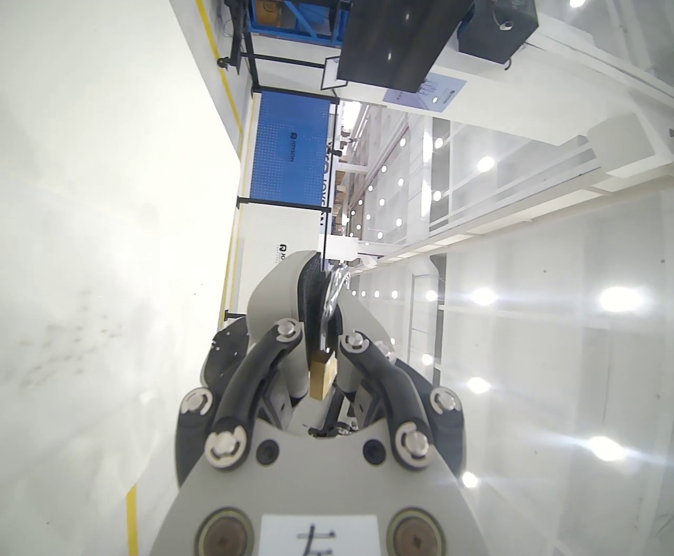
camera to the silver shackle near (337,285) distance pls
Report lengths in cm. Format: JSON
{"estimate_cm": 11.9}
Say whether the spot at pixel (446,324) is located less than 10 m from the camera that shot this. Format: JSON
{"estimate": true}
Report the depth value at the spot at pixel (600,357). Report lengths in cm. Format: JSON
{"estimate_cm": 308.4}
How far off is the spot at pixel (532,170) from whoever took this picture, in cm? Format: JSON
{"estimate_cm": 361.7}
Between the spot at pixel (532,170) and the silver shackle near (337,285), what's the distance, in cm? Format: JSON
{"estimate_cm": 493.6}
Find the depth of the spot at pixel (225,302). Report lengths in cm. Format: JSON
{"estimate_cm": 295.0}
